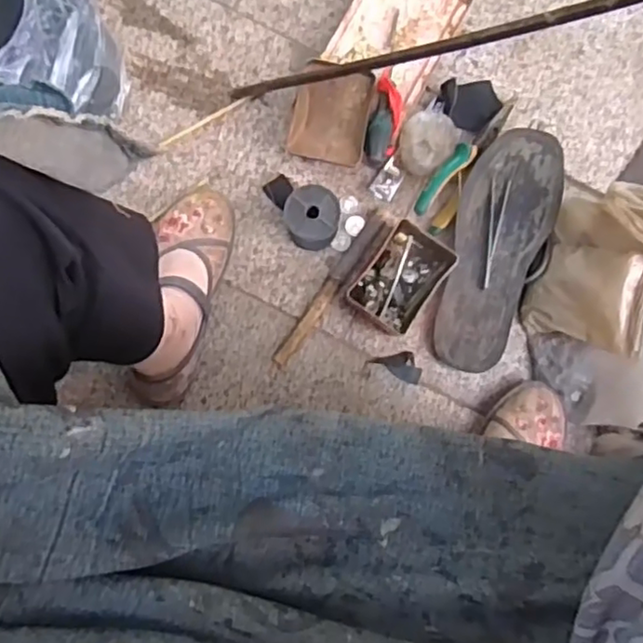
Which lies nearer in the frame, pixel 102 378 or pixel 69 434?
pixel 69 434

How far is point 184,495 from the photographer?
325 mm

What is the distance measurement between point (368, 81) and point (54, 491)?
56.6 centimetres

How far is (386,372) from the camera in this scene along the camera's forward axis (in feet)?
2.447

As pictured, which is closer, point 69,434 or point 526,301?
point 69,434

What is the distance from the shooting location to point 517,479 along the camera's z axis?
0.317m

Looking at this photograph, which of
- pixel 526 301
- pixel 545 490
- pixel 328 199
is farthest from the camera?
pixel 526 301

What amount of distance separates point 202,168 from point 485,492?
1.829ft

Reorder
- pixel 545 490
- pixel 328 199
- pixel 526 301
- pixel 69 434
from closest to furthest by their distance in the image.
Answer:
pixel 69 434
pixel 545 490
pixel 328 199
pixel 526 301

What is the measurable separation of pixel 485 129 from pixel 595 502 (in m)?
0.542

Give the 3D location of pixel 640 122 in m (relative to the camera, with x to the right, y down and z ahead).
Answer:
(0.386, -0.241, 0.749)

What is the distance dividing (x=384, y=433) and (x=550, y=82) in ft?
1.940

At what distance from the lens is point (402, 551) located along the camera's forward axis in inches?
12.73

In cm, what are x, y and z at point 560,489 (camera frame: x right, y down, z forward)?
(11.4, 7.9, 30.5)

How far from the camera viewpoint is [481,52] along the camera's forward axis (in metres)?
0.757

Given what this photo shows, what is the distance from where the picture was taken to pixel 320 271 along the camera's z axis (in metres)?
0.748

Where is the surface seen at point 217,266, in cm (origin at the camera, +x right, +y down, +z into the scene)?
(-11.5, -6.2, 70.5)

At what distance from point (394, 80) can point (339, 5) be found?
0.460 feet

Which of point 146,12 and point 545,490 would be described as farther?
point 146,12

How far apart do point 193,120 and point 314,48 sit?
0.172 meters

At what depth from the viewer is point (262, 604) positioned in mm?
297

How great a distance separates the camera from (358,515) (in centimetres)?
31.9

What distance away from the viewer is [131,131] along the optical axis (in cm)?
75.7
